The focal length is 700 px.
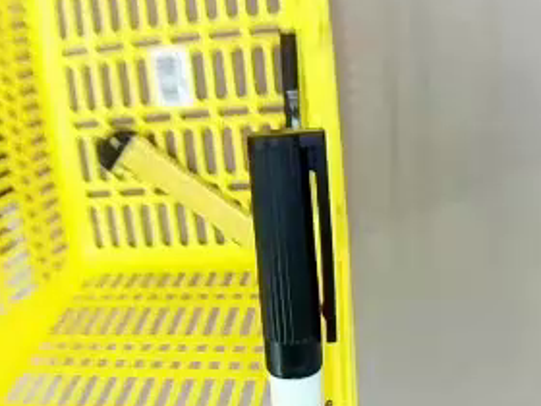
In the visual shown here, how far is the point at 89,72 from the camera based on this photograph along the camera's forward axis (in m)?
0.487

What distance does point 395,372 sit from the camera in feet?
1.736

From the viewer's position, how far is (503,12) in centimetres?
43.5

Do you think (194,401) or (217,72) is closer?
(194,401)

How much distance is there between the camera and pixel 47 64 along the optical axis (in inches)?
19.21

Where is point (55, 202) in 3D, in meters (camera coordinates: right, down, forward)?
(-0.160, -0.002, 0.503)

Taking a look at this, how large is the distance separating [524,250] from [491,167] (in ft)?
0.221

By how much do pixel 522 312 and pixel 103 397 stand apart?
309 millimetres

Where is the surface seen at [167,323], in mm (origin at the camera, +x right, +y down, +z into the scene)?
(-68, 79, 452)

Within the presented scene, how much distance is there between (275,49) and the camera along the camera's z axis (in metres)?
0.460

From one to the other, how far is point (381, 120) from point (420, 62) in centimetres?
4.8

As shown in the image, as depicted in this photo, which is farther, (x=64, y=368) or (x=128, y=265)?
(x=128, y=265)

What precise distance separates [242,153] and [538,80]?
0.687 ft

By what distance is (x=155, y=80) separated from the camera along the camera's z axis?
0.479 metres

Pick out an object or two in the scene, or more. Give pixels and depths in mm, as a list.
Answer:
- utility knife [180, 188]: 489 mm

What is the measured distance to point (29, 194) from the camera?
47.2 centimetres

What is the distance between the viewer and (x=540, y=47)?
1.436 feet
